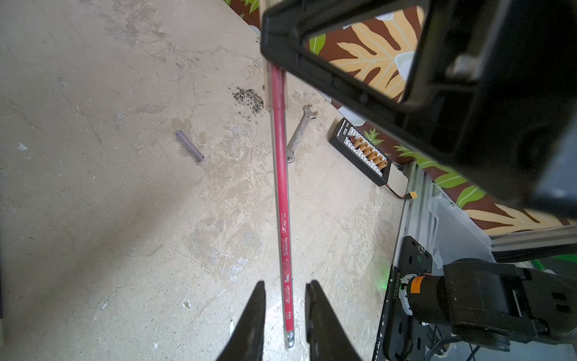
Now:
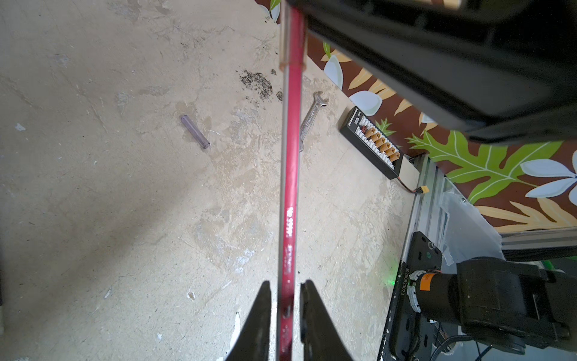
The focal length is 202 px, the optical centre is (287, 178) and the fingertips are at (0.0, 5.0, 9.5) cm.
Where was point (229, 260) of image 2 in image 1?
[224, 268]
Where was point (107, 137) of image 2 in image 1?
[106, 154]
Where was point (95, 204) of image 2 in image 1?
[93, 218]
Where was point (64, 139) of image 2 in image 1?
[65, 157]
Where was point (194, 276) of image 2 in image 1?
[190, 285]
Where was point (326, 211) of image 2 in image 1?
[318, 219]
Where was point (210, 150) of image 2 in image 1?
[205, 163]
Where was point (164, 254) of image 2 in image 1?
[160, 265]
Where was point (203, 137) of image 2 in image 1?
[197, 151]
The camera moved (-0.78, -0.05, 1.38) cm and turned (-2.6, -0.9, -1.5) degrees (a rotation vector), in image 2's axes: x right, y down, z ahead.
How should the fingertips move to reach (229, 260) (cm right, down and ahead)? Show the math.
Same point in image 1: (224, 268)
Lens distortion: small
With the camera's turn undone = (224, 268) rotated by (2.6, 0.9, 1.5) degrees = (226, 255)
Parallax in y = 255 - 260 = -5 px, too small to triangulate
Estimated depth ≈ 23.6 cm
Right of the camera ≈ -6.7 cm
Down from the camera ≈ 8.9 cm
Offset = (right, down, depth) - fingertips = (-6.7, 8.9, 23.6) - (0.0, 5.0, 9.5) = (-6.7, 3.9, 14.1) cm
Between the fingers? no
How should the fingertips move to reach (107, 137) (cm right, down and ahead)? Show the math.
Same point in image 1: (106, 154)
Lens distortion: small
With the camera's turn undone = (106, 154) rotated by (2.6, 0.9, 1.5) degrees = (111, 140)
Parallax in x = 111 - 107 = 4 px, too small to triangulate
Estimated depth ≈ 22.3 cm
Right of the camera ≈ -19.8 cm
Down from the camera ≈ -4.3 cm
Offset = (right, down, depth) - fingertips = (-19.8, -4.3, 22.3) - (0.0, 5.0, 9.5) = (-19.8, -9.3, 12.8) cm
Between the fingers? no
